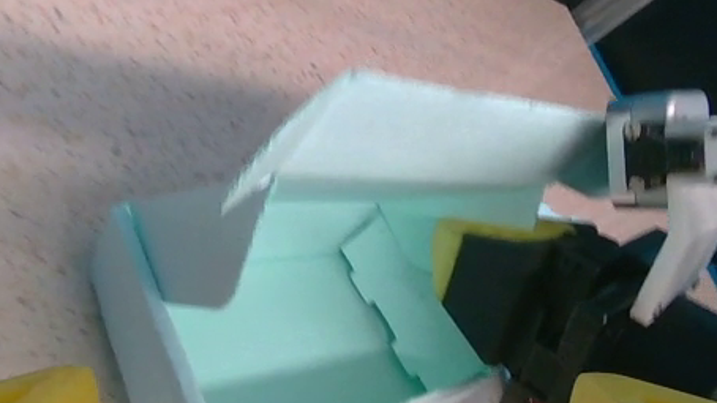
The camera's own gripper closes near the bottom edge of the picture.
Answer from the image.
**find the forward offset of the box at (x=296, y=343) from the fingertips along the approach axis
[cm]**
15.6 cm

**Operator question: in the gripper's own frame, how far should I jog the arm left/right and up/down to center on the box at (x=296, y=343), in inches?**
left by 0.7 in, down by 5.1 in

